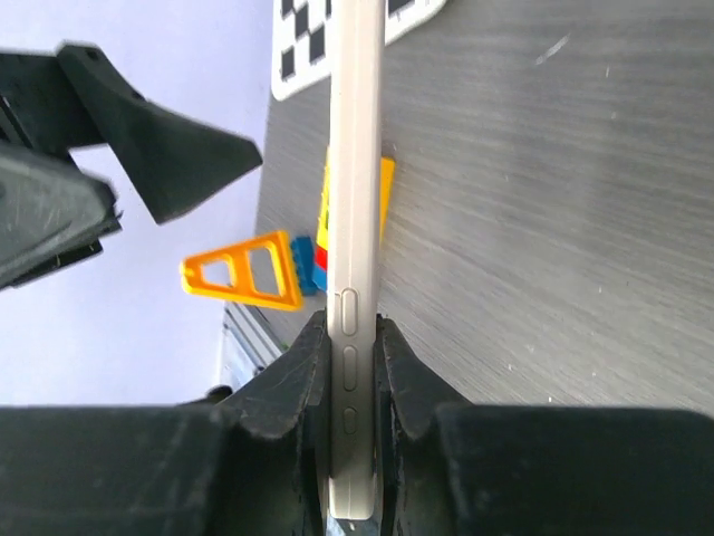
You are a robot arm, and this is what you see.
1. camera to pixel 151,83 longer than camera to pixel 304,388?
Yes
2. Which of these two is further from the camera: pixel 289,360, pixel 679,180? Answer in a sentence.
I think pixel 679,180.
3. For the log: distance between pixel 679,180 and pixel 362,60? Answer in a sentence.
The distance is about 20.2 cm.
4. How far from the camera would you say pixel 362,60 is? Tell me briefly.
About 10.9 cm.
5. Roughly how far is pixel 289,360 from pixel 561,87 in the actual scene? Tell me briefly.
26.3 cm
